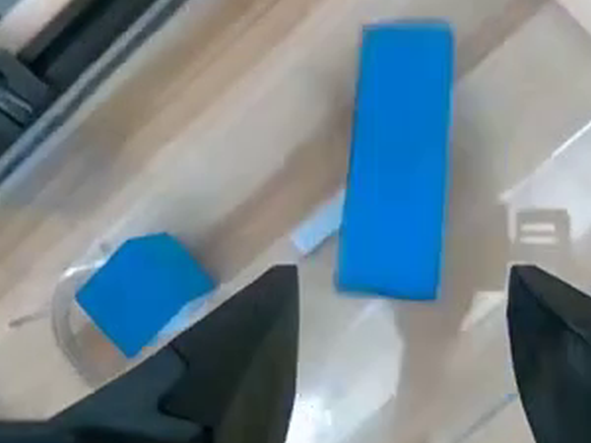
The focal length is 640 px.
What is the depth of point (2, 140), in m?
0.243
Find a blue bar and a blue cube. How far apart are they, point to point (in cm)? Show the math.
Blue bar: at (394, 156), depth: about 20.9 cm
Blue cube: at (142, 294), depth: about 21.7 cm
Gap across the image: about 9.7 cm
Depth gap = 21.7 - 20.9 = 0.8 cm
Total distance = sqrt(gap across the image^2 + depth gap^2) = sqrt(9.7^2 + 0.8^2) = 9.7 cm
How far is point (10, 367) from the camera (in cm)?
25.7
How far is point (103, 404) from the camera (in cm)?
6.1
